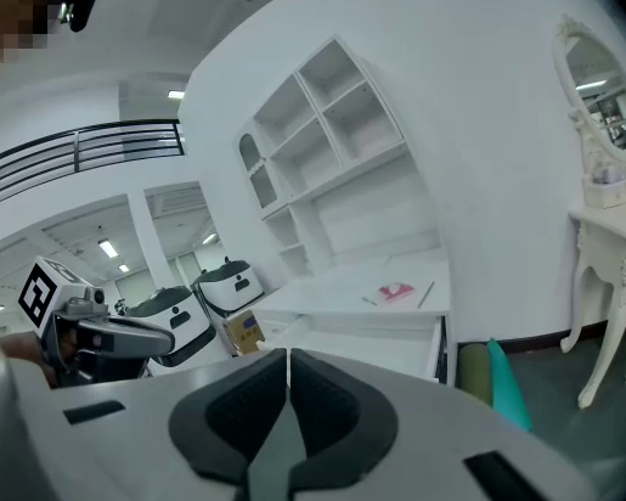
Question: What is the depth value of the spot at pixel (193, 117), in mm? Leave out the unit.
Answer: 1864

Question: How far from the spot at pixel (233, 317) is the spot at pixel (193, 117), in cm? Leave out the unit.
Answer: 261.8

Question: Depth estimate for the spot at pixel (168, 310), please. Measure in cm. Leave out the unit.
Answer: 98.9

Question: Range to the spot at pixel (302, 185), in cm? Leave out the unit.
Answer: 121.7

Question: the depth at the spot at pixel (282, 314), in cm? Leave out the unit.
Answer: 86.2

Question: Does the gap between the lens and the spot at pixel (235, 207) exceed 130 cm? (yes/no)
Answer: Yes

